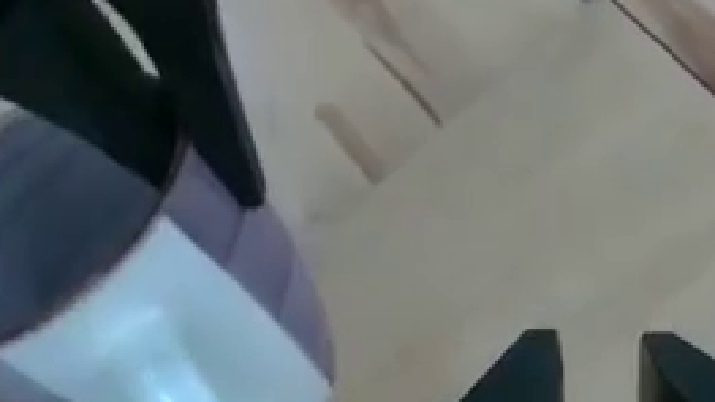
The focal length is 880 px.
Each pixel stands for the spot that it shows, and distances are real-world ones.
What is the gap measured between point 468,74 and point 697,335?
0.594ft

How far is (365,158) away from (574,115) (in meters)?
0.12

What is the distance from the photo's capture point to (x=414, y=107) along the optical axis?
457 mm

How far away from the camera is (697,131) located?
36.8 centimetres

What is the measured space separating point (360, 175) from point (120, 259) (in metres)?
0.25

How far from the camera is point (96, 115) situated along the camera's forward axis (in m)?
0.21

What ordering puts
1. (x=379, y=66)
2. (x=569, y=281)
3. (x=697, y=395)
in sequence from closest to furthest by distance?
(x=697, y=395) < (x=569, y=281) < (x=379, y=66)

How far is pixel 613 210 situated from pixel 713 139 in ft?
0.18

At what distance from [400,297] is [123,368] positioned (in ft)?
0.61

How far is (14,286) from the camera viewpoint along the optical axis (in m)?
0.27

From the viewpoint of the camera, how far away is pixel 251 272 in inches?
9.24

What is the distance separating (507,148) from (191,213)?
0.670 feet

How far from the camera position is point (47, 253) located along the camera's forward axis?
0.27 meters

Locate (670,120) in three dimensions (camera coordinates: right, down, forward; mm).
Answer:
(137, -36, 373)

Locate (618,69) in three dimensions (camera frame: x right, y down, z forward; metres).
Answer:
(0.117, -0.060, 0.386)

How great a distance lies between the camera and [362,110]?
464 mm

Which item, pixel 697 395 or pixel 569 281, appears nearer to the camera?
pixel 697 395

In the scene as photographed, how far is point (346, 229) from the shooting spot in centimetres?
39.9

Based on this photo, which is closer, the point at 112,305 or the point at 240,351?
the point at 112,305

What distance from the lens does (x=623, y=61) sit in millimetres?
386

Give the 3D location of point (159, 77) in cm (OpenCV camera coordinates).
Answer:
(-4.3, -2.7, 21.0)

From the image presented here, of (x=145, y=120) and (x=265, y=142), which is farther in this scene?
(x=265, y=142)

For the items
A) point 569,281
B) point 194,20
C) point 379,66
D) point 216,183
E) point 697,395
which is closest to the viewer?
point 697,395
